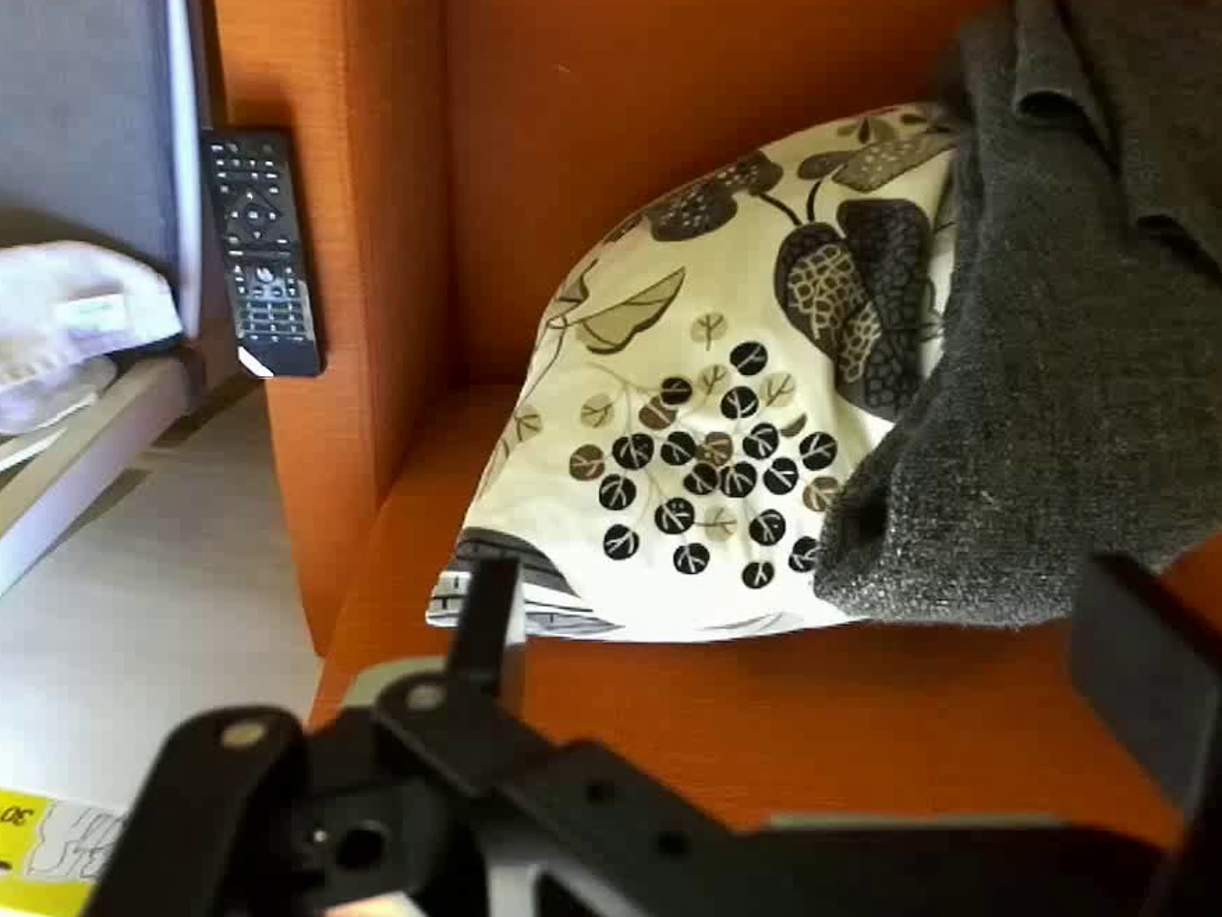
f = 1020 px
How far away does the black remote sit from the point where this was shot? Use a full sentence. The scene depth at the black remote is 64.5 centimeters.
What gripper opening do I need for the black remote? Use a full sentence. The black remote measures 5.5 centimeters across.
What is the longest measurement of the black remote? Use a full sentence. The span of the black remote along its longest direction is 15.9 centimeters.
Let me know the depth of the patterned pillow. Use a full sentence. The patterned pillow lies at roughly 56.4 centimeters from the camera.
